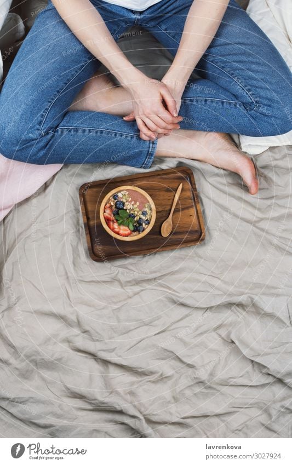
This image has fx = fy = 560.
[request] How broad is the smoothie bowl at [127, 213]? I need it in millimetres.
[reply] Approx. 139 millimetres
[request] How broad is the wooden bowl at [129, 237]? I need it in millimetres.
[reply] Approx. 140 millimetres
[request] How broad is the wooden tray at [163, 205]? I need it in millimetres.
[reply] Approx. 200 millimetres
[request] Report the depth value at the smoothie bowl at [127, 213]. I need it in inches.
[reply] Approx. 54.6 inches
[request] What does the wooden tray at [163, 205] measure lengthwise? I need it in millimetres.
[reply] Approx. 293 millimetres
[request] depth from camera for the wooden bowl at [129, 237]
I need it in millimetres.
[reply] Approx. 1379 millimetres
